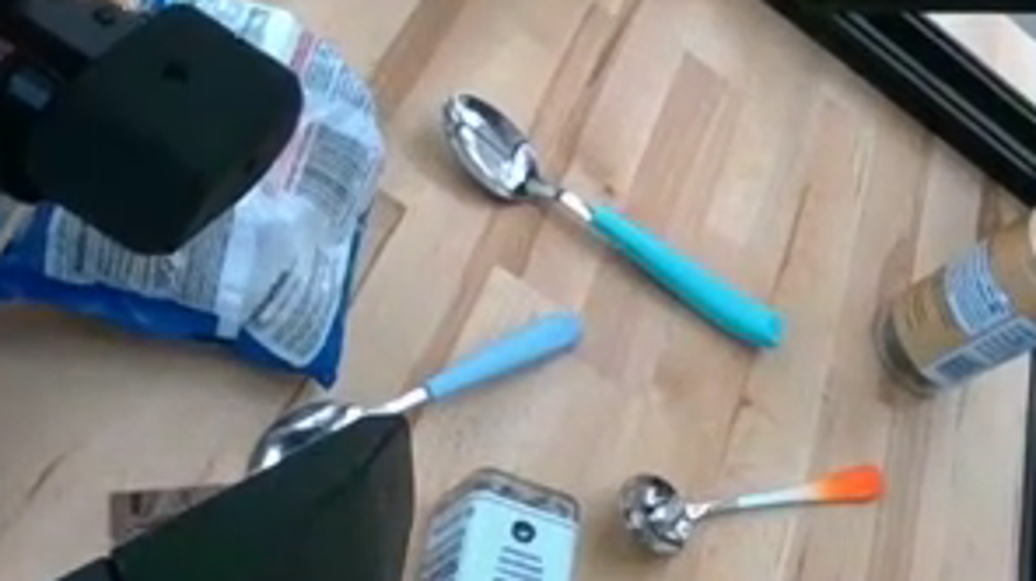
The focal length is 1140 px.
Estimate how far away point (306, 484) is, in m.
0.088
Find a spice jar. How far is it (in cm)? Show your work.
Pixel: (1023, 288)
Opposite edges: (966, 258), (1021, 355)
Span in pixels = √((1021 − 966)² + (355 − 258)²) = 112 px
Real span ≈ 5.5 cm
Distance = focal length × real span / span in pixels = 1140 × 5.5 / 112 = 56.0 cm
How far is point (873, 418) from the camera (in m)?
0.583
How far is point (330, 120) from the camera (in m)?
0.402
